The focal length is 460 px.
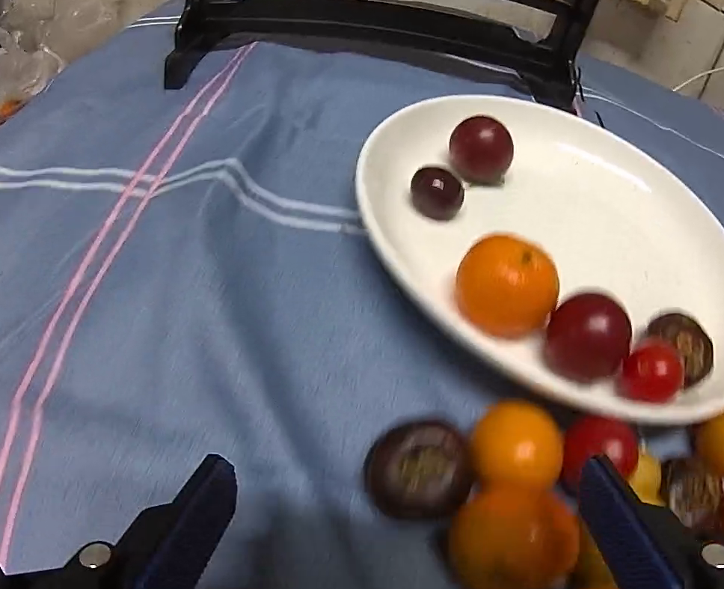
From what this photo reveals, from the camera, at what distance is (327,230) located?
0.778ft

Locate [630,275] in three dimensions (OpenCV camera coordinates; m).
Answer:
(0.160, -0.014, 0.243)

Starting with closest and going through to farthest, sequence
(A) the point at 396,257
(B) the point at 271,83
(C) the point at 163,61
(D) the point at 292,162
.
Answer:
1. (A) the point at 396,257
2. (D) the point at 292,162
3. (B) the point at 271,83
4. (C) the point at 163,61

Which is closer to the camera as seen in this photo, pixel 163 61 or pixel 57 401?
pixel 57 401

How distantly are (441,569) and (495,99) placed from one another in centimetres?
29.8

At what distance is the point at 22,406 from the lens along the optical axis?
15.3 cm

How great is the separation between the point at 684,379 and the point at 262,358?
0.186m

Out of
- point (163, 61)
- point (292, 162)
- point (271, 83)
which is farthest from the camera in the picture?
point (163, 61)

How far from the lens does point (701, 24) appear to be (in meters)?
0.778

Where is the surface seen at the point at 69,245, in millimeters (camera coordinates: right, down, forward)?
(-156, -29, 209)

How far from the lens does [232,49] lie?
38.5 cm

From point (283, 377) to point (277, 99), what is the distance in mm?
215

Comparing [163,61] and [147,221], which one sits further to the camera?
[163,61]

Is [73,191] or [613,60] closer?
[73,191]

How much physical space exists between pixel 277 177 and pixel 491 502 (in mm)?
207

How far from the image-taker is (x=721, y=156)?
43.3 centimetres

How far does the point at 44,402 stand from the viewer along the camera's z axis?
6.15 inches

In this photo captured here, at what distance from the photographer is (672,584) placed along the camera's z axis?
53 mm

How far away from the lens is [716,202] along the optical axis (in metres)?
0.347

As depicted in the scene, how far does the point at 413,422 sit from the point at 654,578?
0.097 m

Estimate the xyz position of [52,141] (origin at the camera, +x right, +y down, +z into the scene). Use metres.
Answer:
(-0.221, -0.113, 0.261)

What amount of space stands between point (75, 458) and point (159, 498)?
0.132 ft

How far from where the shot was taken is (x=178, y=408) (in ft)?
0.536
